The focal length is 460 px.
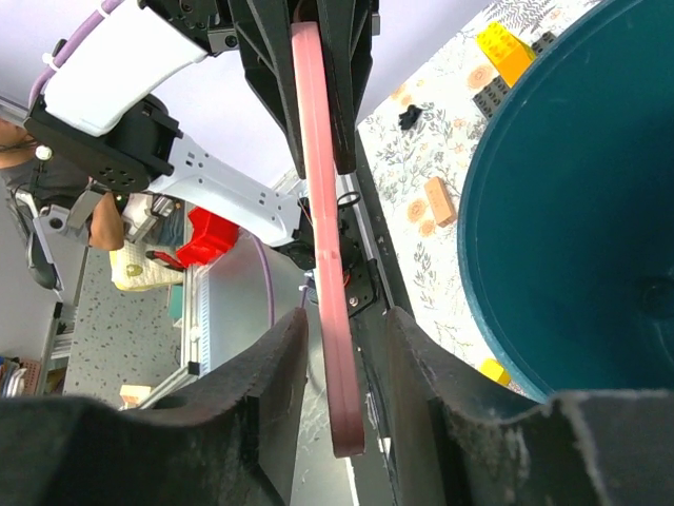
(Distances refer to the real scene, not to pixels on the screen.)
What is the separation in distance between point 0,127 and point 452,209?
76.6 cm

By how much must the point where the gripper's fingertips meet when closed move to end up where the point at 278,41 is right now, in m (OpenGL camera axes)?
(-0.023, 0.094, -0.011)

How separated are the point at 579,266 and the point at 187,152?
1.348ft

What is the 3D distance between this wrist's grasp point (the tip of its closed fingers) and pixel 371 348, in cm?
51.4

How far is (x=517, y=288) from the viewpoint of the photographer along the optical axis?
27.8 centimetres

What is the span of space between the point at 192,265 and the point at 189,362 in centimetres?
26.9

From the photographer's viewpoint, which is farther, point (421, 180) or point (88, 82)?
point (421, 180)

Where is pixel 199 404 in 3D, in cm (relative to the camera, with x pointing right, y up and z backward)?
(-2.2, -2.4, -7.2)

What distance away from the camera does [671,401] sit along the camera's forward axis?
0.107 feet

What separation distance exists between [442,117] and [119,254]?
1514 millimetres

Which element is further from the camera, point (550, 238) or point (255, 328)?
point (255, 328)

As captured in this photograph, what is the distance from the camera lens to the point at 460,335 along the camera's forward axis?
553 millimetres

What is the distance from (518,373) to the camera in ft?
0.683

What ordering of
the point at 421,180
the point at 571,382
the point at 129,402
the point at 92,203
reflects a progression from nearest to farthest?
the point at 571,382 < the point at 421,180 < the point at 92,203 < the point at 129,402

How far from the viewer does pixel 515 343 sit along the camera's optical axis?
23.1 centimetres

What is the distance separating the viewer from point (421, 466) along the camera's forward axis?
0.070 metres

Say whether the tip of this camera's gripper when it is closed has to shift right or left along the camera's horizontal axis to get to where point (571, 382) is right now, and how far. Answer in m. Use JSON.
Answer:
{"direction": "right", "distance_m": 0.120}

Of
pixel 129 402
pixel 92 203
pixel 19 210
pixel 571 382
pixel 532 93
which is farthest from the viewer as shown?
pixel 129 402

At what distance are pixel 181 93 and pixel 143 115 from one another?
14.45 inches

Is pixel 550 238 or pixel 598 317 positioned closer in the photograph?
pixel 550 238

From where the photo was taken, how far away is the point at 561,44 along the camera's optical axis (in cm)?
25.3

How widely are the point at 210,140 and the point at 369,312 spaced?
47.8 centimetres

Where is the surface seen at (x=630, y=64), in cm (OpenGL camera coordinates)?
(17.2, 11.0, -26.1)

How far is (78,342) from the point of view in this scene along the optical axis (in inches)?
85.67

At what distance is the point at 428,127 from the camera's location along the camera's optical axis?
28.31 inches

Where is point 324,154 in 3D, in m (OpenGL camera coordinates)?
(-0.004, 0.032, -0.149)

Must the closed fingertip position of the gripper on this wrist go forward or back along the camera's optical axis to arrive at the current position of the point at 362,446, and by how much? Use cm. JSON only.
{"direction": "back", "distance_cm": 3.6}
